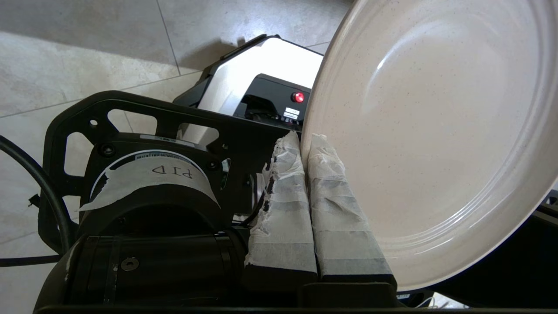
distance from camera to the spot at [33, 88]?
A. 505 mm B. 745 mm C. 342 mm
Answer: B
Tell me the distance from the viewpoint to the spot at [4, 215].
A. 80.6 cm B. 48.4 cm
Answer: A
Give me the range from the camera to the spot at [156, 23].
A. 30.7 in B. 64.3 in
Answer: A
